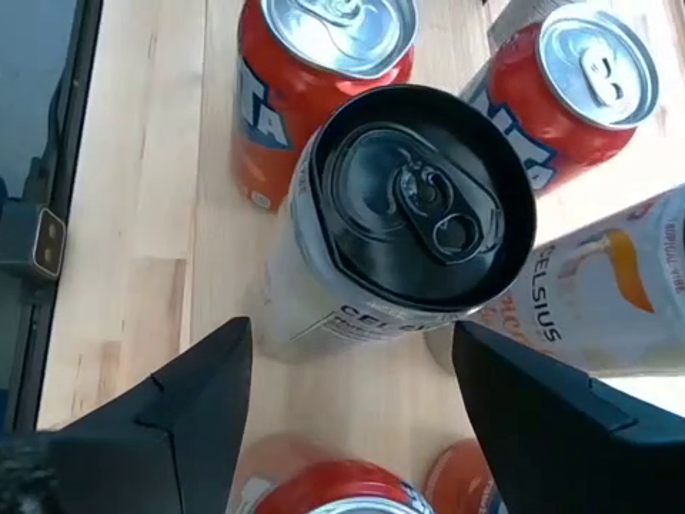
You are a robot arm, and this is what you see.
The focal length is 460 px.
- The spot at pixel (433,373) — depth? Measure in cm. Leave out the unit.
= 25.9
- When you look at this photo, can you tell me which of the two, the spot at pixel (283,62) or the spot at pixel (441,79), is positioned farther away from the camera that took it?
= spot at pixel (441,79)
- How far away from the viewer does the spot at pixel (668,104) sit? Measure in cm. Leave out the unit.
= 59.3
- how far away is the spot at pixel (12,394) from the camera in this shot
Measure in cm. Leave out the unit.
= 32.3
